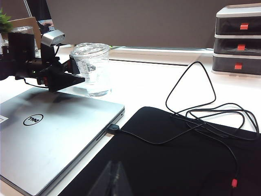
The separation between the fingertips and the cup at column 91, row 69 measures 15 in.
